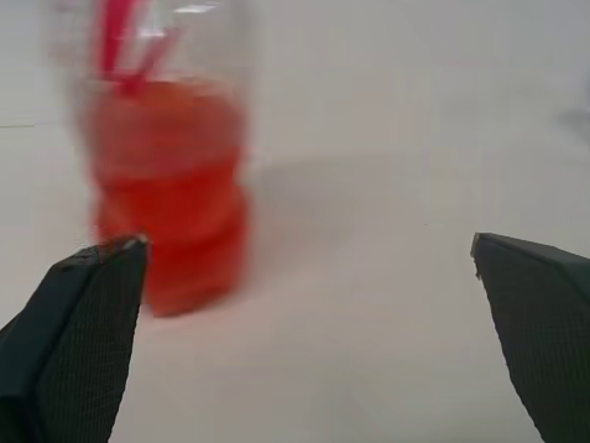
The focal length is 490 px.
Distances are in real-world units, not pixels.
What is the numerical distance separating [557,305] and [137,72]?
11.0 centimetres

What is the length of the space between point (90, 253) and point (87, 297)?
1.5 centimetres

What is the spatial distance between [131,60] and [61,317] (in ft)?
0.275

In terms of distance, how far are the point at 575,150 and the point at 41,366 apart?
1.022 feet

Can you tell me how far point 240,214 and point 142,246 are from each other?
0.086 meters

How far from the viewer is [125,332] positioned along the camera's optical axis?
87 mm

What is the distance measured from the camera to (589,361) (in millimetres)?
71

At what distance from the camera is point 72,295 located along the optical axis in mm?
69

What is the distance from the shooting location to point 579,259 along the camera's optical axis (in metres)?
0.081

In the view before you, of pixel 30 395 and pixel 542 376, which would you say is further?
pixel 542 376

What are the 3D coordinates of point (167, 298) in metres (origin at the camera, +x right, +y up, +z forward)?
(-0.046, -0.028, 0.176)

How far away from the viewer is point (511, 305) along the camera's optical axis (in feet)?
0.298

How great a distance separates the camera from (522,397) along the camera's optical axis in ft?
0.286

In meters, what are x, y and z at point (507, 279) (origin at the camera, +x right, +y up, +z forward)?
(0.039, -0.011, 0.092)

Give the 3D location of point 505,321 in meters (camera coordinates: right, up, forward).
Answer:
(0.039, -0.018, 0.093)

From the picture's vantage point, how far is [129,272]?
9.1 cm

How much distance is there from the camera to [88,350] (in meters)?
0.071

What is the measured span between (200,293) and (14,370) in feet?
0.421

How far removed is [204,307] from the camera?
0.625 ft
